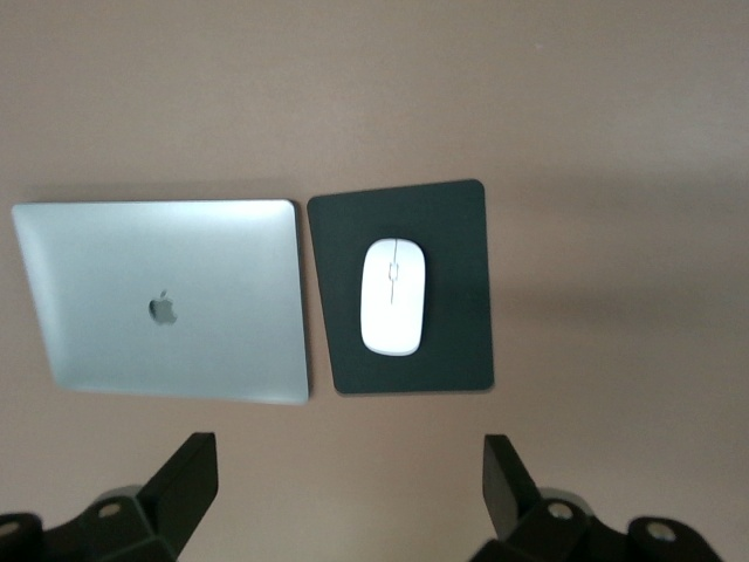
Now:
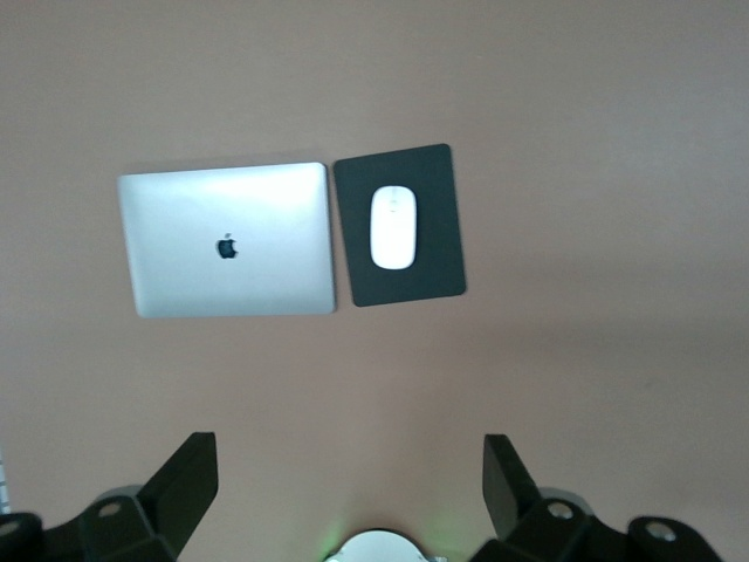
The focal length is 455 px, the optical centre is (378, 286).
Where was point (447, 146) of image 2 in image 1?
[479, 184]
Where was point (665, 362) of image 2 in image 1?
out of view
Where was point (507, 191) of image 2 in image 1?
[564, 254]
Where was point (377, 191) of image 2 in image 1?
[371, 245]
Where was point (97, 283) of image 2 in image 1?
[1, 341]
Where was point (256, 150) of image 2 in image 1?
[200, 176]
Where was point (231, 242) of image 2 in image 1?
[167, 304]
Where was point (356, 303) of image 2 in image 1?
[339, 391]
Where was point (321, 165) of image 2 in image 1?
[290, 205]
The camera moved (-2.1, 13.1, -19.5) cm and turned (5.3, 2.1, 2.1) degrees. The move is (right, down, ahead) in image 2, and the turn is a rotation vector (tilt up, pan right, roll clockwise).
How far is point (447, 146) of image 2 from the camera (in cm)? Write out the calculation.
Match in image 1: (479, 184)
Lens distortion: small
Without the rotation = (479, 184) rotated by (-5.3, -2.1, -2.1) degrees = (457, 225)
Disparity in y = 225 − 146 = 79 px
Pixels from centre = 225 − 286 = -61 px
Depth = (focal length × move down − pixels from centre × move ahead) ÷ disparity = (455 × 13.1 − (-61) × (-19.5)) ÷ 79 = (5960.5 − 1189.5) ÷ 79 = 4771 ÷ 79 = 60.4 cm
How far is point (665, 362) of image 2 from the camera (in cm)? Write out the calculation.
Match in image 1: out of view, so can't triangulate
Depth by eye ≈ 63.3 cm
